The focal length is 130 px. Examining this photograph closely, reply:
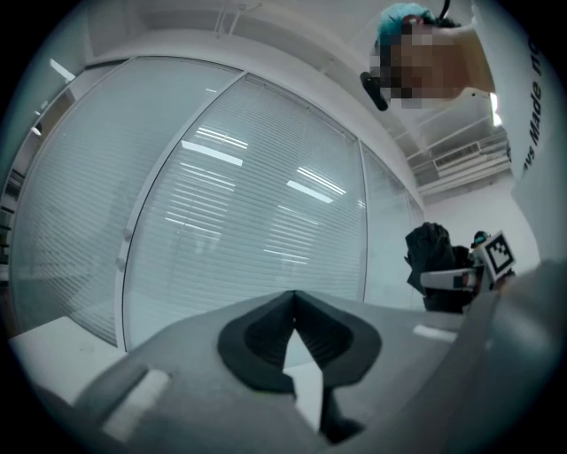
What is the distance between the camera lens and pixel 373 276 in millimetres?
928

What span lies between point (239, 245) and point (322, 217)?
491 mm

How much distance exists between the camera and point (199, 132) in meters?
0.523

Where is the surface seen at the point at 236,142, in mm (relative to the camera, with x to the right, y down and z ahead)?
(-247, -437, 607)

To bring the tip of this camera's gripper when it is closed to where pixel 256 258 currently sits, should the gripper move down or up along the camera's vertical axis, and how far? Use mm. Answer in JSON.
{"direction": "down", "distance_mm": 82}

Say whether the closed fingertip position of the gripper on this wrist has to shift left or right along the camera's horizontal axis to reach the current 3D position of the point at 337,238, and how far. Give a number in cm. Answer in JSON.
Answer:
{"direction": "right", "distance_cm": 32.2}

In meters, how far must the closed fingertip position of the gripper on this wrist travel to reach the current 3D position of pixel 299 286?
0.555

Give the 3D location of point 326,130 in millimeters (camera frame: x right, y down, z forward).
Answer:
(376, -859, 1023)

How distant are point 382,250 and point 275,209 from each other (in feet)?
3.511

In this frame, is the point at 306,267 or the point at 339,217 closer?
the point at 306,267

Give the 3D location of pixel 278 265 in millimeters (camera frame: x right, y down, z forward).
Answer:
(-27, 176, 584)

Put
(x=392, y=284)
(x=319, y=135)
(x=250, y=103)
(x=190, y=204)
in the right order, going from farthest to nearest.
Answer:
1. (x=392, y=284)
2. (x=319, y=135)
3. (x=250, y=103)
4. (x=190, y=204)

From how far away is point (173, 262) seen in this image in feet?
1.307

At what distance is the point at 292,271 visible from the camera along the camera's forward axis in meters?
0.609

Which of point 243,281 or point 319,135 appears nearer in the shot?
point 243,281

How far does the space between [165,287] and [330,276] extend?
0.775 meters

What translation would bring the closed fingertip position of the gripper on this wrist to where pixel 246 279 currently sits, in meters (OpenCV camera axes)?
(-0.161, 0.163, 0.399)

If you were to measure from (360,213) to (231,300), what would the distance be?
3.373ft

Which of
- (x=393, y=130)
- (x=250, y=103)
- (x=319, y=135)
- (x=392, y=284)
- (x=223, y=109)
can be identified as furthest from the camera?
(x=393, y=130)

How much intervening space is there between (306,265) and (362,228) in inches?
23.76

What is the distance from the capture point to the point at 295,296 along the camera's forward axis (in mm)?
100

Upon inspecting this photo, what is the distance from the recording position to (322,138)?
955 mm

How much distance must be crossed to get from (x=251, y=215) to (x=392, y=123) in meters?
3.643

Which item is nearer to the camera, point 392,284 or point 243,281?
point 243,281

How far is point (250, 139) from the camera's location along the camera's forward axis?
645 millimetres

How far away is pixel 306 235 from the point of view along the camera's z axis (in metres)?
0.685

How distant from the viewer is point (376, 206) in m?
1.148
